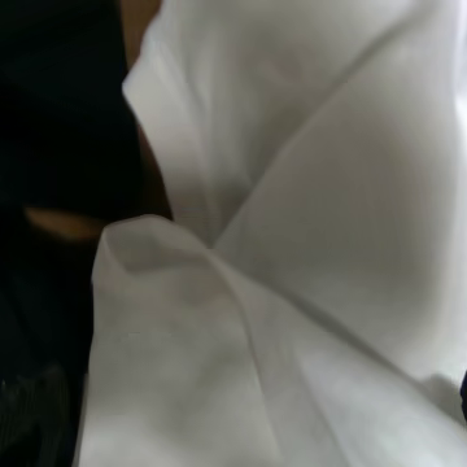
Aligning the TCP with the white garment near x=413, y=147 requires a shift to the right.
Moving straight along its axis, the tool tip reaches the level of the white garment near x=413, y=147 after 110 mm.
